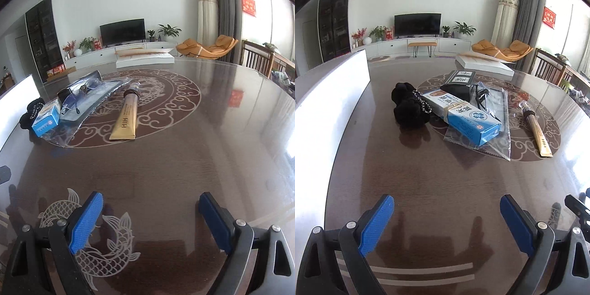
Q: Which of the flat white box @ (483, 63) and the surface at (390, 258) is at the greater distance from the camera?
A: The flat white box @ (483, 63)
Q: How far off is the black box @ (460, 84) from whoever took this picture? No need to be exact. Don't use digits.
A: Nine inches
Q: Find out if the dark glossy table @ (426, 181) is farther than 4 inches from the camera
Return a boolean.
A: True
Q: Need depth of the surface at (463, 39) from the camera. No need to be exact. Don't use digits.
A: Eighty-five inches
